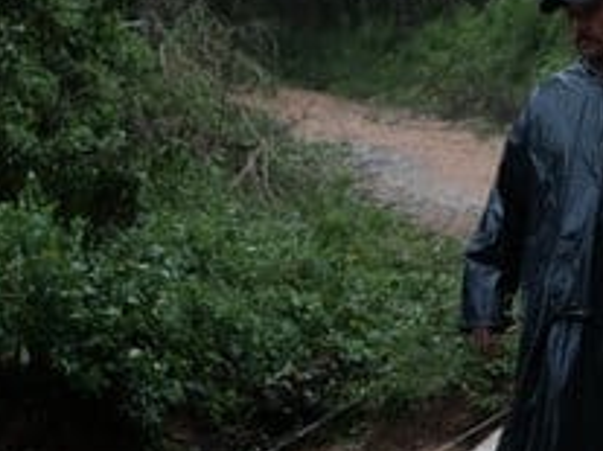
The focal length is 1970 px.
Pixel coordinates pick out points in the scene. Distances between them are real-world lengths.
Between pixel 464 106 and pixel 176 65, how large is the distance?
13.7 metres

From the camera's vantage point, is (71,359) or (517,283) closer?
(517,283)

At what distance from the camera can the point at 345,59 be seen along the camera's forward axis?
127 ft

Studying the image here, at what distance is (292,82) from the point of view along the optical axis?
123 feet

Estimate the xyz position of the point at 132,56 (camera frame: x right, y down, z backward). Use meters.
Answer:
(-1.47, -1.48, -17.48)

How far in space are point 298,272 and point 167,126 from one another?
3.55m

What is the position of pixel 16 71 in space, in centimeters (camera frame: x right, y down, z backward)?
(-149, -81, -1052)

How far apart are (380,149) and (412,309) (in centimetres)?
1200

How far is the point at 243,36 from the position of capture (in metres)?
20.3

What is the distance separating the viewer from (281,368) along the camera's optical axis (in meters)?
12.4

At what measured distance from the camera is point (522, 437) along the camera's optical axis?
5195mm

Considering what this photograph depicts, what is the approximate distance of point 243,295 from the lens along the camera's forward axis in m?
13.0

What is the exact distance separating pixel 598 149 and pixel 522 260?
413mm

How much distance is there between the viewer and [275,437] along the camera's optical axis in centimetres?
1203

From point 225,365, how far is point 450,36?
23.6m

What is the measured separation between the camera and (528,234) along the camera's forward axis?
17.7 ft

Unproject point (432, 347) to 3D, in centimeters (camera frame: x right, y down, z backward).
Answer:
(83, 78, -1250)

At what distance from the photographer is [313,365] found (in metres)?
12.7

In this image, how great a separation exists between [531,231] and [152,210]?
9671mm
